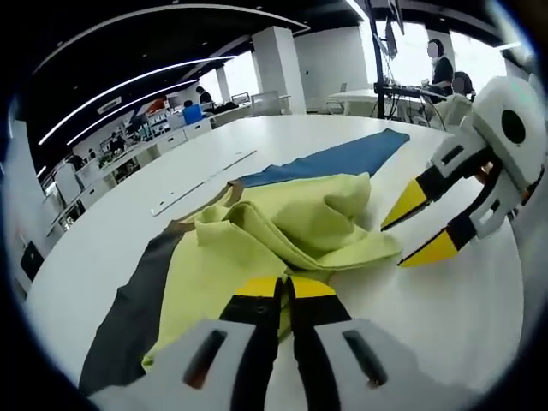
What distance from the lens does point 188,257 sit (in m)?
0.18

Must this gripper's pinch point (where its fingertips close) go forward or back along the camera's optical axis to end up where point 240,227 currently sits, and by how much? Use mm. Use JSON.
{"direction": "forward", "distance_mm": 39}

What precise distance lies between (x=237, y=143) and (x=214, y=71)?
6774 millimetres

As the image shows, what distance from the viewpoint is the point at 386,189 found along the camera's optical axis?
225 mm

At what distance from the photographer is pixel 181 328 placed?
0.364 ft

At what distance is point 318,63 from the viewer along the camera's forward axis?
12.458ft

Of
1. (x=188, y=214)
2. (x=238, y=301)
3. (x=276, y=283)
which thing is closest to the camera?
(x=238, y=301)

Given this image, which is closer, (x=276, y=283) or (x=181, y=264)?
(x=276, y=283)

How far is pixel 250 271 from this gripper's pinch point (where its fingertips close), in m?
0.03

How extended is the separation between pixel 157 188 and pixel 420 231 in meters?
0.53

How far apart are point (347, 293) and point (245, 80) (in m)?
6.12

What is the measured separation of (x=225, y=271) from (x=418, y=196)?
17.5 centimetres

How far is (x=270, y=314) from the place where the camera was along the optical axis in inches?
2.70

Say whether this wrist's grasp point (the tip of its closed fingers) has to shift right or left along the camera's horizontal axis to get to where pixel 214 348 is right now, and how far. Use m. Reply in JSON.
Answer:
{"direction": "left", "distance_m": 0.021}

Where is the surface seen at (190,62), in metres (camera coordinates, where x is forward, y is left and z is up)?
(3.632, 2.717, 4.084)

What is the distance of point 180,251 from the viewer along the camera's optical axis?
0.19 metres

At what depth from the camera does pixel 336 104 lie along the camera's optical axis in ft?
8.87

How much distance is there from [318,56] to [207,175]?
5174mm

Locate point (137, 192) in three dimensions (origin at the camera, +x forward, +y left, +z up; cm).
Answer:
(41.5, 43.8, 2.7)

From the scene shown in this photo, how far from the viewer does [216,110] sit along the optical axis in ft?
7.68

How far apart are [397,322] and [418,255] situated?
54 millimetres

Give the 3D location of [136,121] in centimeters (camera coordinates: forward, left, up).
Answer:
(374.1, 445.2, 244.1)

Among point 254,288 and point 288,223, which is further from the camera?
point 288,223

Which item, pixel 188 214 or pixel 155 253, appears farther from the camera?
pixel 188 214

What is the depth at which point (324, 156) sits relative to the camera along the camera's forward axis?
34.1 cm

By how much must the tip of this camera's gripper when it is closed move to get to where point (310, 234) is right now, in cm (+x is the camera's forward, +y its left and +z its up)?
(1.4, -2.4, 2.5)

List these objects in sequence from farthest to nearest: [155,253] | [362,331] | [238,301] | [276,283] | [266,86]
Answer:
[266,86]
[155,253]
[276,283]
[238,301]
[362,331]
